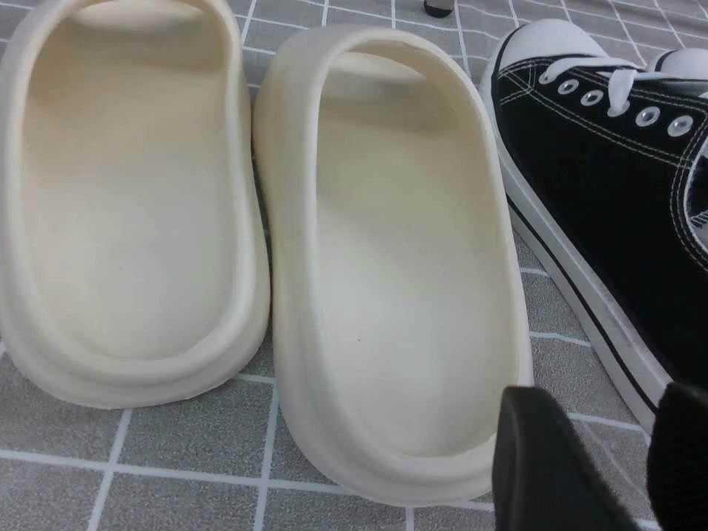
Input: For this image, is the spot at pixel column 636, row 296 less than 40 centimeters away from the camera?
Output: Yes
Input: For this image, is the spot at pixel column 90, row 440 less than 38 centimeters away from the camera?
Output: Yes
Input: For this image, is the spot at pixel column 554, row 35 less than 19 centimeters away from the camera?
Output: No
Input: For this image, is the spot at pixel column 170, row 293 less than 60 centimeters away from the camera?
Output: Yes
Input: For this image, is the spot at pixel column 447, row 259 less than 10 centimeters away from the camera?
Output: No
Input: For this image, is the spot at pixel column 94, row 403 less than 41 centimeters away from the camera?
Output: Yes
